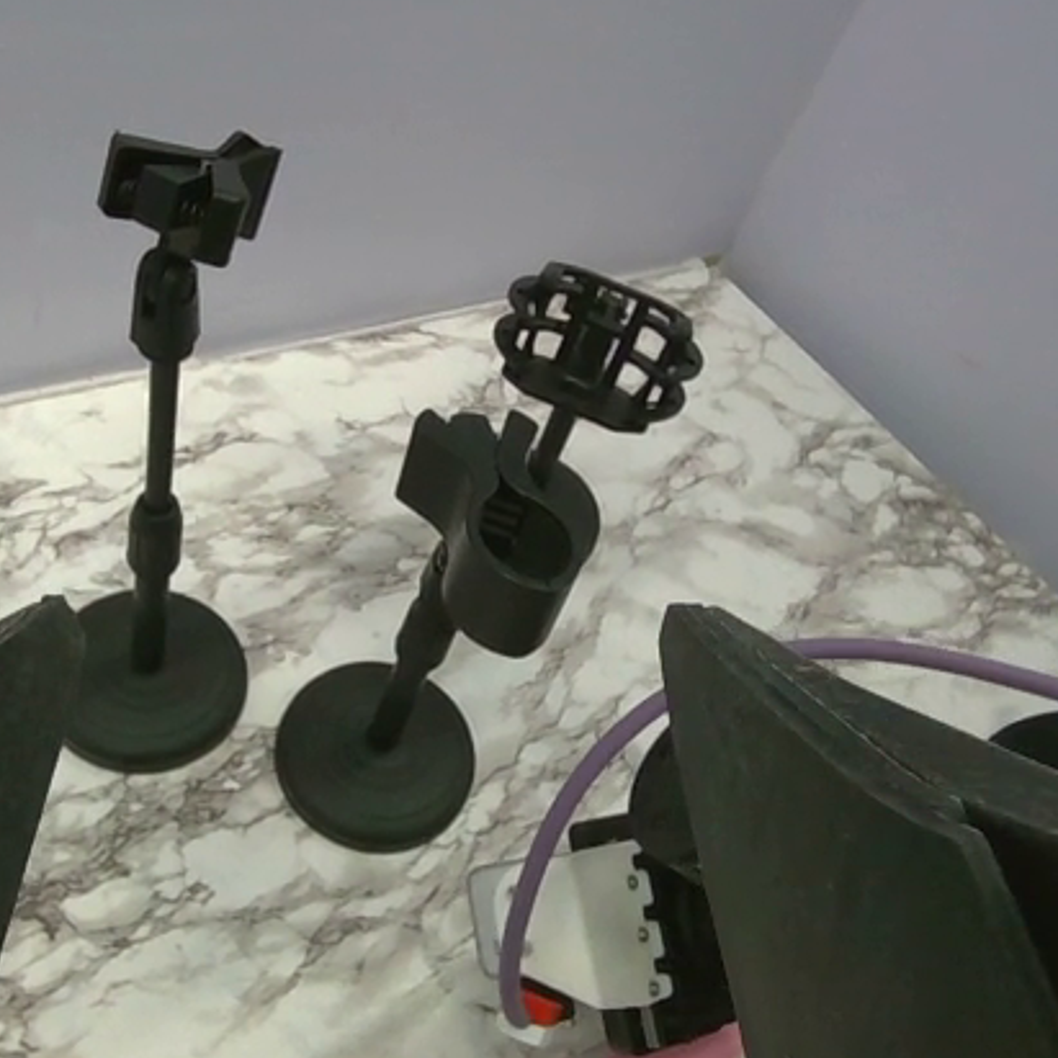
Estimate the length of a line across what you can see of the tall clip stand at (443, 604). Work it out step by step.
Real size: about 32.6 cm
Endpoints: (320, 830), (620, 284)
Size in the image = sqrt((620 - 320)^2 + (830 - 284)^2) = 623 px
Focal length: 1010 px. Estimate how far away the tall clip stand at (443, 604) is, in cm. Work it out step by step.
Distance = focal length * real size / size in the image = 1010 * 32.6 / 623 = 52.9 cm
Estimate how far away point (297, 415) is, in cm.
72.0
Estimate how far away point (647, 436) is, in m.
0.793
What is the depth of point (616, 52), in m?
0.738
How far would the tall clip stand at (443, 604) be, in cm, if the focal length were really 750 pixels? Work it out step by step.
Distance = focal length * real size / size in the image = 750 * 32.6 / 623 = 39.2 cm
